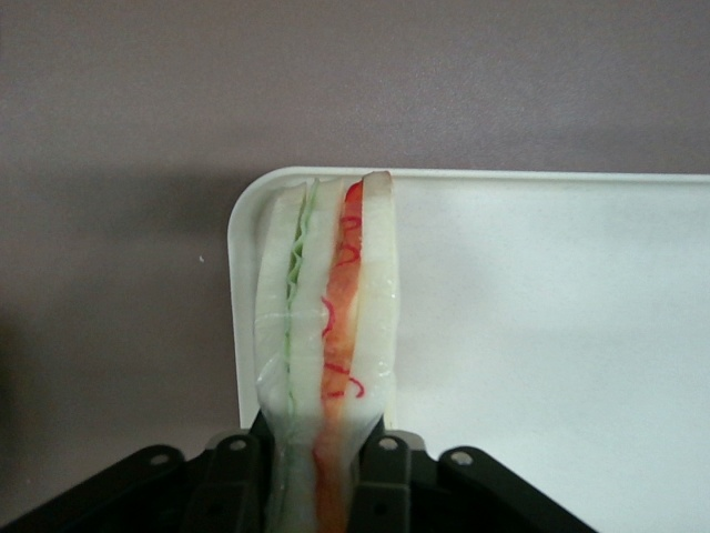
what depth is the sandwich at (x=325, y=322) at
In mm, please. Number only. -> 131
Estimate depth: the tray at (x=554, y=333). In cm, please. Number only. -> 22.5
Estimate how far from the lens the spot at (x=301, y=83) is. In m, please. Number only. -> 0.194
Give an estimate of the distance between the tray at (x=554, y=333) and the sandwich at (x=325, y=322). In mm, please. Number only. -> 148
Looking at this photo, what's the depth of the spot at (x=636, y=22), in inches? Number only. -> 7.4
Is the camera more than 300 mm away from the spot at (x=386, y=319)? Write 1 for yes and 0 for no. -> 0
